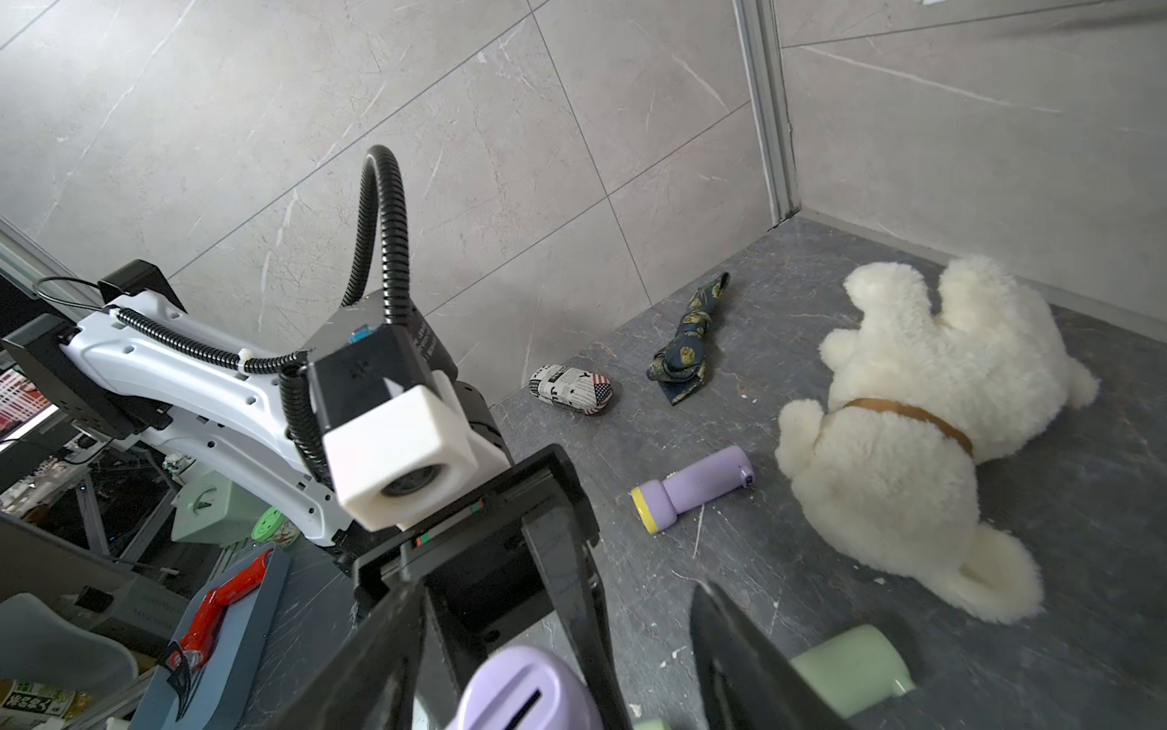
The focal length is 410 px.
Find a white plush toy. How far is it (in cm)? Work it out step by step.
Position in the image: (950, 386)
Edges: (882, 569), (1018, 283)
Apparent span = sqrt((1018 - 882)^2 + (569 - 283)^2) = 317 px
True span: about 22.1 cm
Distance from the camera = focal length * true span / apparent span = 410 * 22.1 / 317 = 28.6 cm
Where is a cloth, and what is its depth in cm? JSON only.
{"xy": [678, 371], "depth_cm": 54.1}
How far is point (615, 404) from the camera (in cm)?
59.5
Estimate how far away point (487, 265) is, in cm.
69.6
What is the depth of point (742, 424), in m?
0.47
